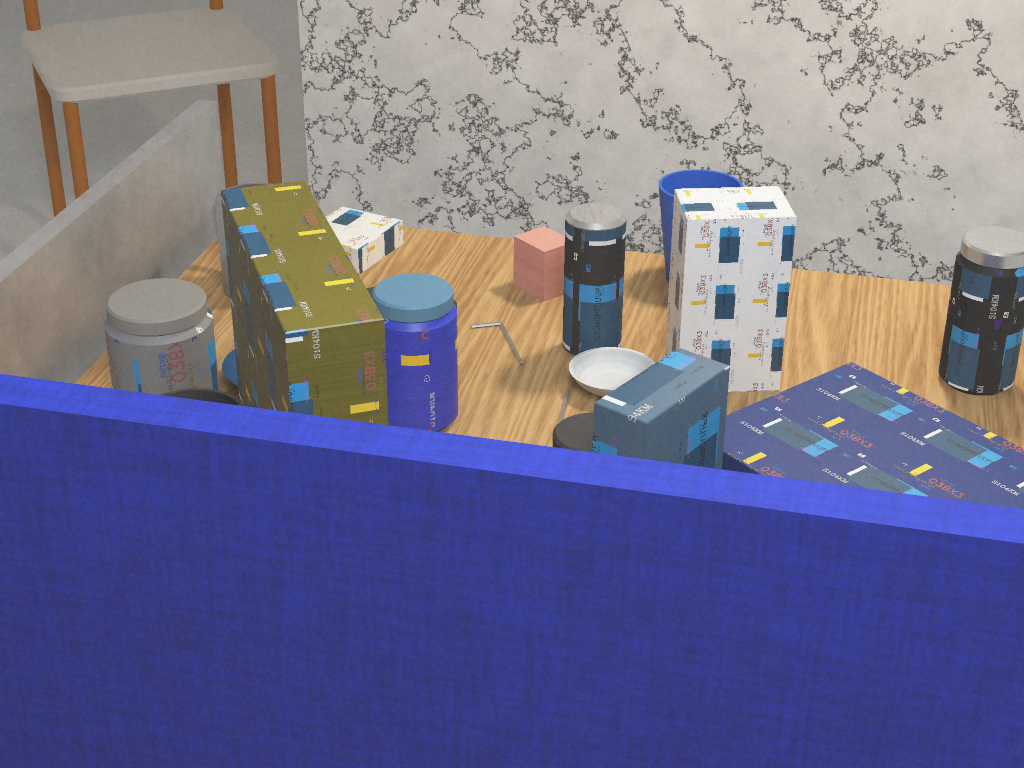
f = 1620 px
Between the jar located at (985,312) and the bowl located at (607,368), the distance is 0.32 metres.
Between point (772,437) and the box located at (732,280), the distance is 0.19 metres.
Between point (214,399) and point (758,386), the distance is 0.48 metres.
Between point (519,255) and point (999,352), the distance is 0.46 metres.
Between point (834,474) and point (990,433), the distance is 0.14 metres.
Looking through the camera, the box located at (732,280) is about 1.35 metres away.
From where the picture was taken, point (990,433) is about 1.21 metres away.
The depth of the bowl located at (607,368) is 1.43 metres.
